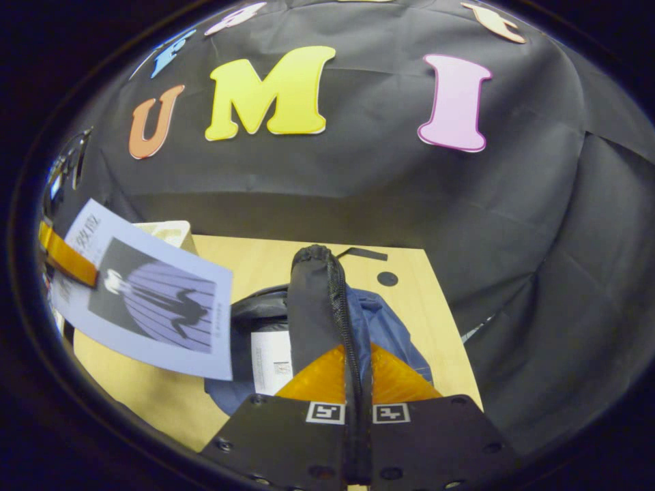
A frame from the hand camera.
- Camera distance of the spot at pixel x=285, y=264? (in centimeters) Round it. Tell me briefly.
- The z-distance from the camera to the spot at pixel x=285, y=264 is 61 cm.
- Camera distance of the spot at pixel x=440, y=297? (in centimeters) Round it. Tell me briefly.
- The z-distance from the camera to the spot at pixel x=440, y=297 is 49 cm.
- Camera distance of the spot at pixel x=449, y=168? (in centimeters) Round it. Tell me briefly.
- The z-distance from the camera to the spot at pixel x=449, y=168 is 46 cm.
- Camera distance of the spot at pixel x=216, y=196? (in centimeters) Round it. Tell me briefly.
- The z-distance from the camera to the spot at pixel x=216, y=196 is 62 cm.
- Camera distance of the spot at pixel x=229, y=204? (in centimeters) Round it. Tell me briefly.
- The z-distance from the camera to the spot at pixel x=229, y=204 is 64 cm.
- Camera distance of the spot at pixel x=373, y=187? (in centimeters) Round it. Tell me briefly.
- The z-distance from the camera to the spot at pixel x=373, y=187 is 54 cm.
